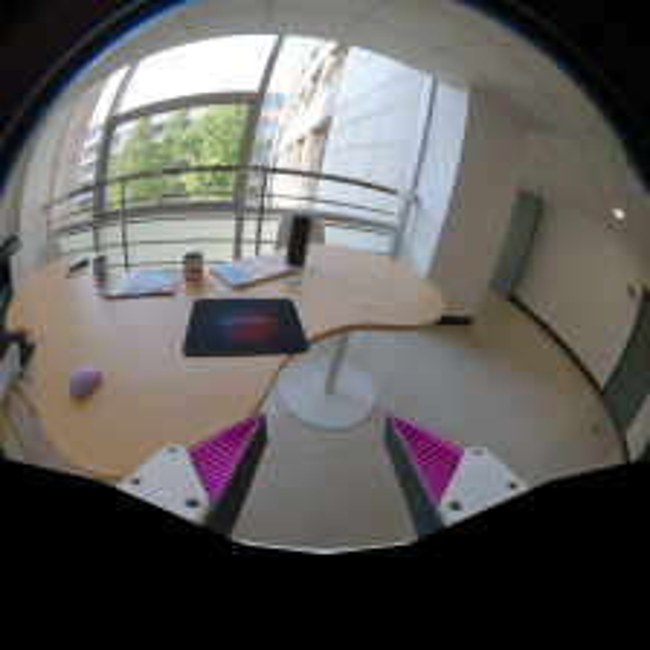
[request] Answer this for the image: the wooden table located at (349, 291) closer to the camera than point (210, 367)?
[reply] No
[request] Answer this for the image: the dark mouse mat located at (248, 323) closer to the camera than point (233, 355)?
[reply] No
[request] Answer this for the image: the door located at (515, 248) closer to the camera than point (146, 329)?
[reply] No
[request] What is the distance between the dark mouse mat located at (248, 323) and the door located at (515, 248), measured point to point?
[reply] 4940 millimetres
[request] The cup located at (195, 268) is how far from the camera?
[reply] 754 millimetres
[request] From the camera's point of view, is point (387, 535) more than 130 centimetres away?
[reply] No
